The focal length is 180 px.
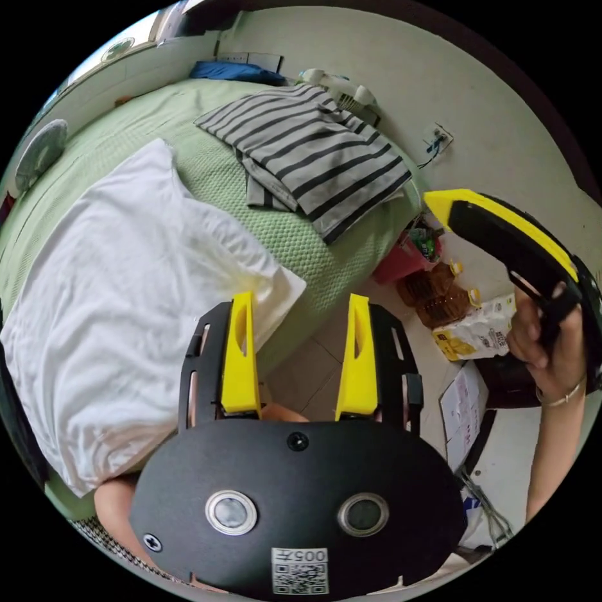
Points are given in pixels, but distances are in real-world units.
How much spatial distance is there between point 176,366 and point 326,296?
193 millimetres

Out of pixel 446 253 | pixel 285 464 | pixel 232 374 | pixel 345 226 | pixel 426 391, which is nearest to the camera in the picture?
pixel 285 464

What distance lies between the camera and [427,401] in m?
0.755

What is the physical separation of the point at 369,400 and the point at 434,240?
0.829 m

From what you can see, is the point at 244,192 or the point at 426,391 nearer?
the point at 244,192

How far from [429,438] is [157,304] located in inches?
51.26

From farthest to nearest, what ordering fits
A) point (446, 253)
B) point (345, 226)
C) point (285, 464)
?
1. point (446, 253)
2. point (345, 226)
3. point (285, 464)

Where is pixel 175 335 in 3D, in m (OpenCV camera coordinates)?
(-0.117, 0.032, 0.141)

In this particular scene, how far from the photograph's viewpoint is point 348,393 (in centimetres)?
6.5

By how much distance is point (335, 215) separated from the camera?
0.222 meters

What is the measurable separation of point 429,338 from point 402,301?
11.52 inches

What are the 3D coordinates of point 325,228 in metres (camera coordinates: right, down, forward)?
(0.031, -0.093, 0.218)

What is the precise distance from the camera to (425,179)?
45.4 centimetres

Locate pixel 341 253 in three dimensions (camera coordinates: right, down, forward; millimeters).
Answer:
(56, -67, 245)

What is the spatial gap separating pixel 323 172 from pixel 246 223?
0.125m

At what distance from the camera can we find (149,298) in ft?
0.458

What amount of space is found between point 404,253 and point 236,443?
2.535 feet

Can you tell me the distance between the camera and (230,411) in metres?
0.059

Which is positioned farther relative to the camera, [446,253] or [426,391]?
[426,391]

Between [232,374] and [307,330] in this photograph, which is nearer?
[232,374]

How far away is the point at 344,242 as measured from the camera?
245mm

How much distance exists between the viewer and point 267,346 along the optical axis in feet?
0.630

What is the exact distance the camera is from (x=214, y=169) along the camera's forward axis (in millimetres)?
202
